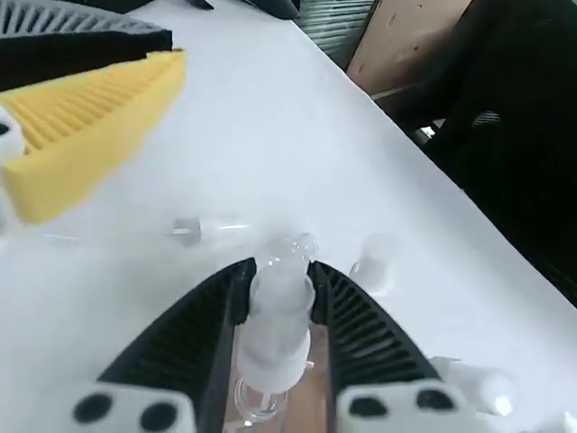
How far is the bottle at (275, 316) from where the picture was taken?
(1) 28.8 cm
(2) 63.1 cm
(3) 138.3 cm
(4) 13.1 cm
4
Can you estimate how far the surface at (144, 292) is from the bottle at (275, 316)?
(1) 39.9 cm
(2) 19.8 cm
2
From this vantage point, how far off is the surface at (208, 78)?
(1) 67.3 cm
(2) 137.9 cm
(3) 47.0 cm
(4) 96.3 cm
3
